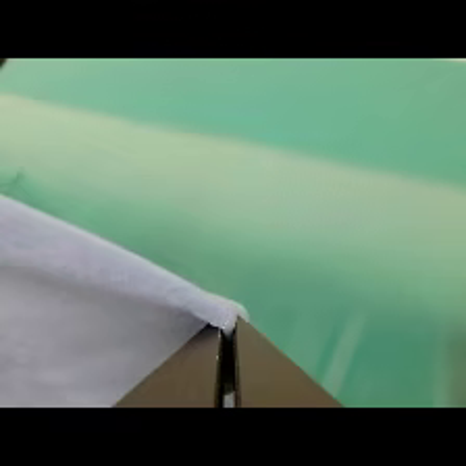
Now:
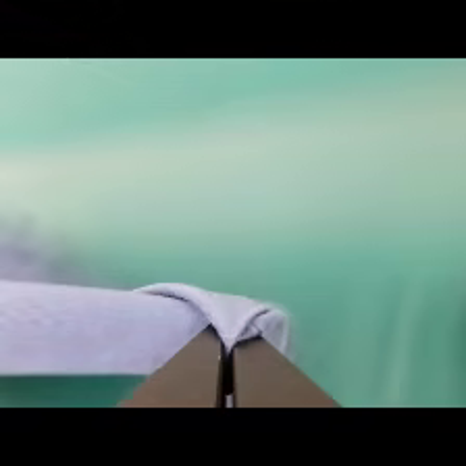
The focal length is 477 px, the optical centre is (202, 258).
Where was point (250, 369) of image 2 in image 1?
on the gripper
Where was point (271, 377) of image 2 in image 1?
on the gripper
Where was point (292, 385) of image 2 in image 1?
on the gripper
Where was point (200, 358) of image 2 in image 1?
on the gripper
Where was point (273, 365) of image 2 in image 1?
on the gripper
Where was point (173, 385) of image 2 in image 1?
on the gripper
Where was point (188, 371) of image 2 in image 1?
on the gripper
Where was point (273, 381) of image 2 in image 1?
on the gripper
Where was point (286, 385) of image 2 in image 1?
on the gripper
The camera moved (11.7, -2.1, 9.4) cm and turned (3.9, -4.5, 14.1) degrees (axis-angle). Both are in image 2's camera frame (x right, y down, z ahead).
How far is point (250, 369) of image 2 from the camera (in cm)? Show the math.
Same point in image 1: it moves with the camera, so can't triangulate
Estimated depth ≈ 12.9 cm
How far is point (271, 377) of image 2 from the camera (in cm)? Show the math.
Same point in image 1: it moves with the camera, so can't triangulate
Estimated depth ≈ 11.9 cm
